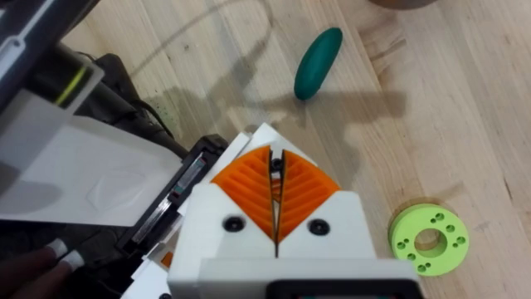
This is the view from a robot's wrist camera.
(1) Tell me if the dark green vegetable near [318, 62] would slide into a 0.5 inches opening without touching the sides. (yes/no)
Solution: No.
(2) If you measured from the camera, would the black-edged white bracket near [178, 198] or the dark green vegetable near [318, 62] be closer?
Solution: black-edged white bracket
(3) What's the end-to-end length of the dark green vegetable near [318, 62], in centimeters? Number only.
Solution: 9.0
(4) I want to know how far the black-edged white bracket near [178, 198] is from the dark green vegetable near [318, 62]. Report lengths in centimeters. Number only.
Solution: 21.3
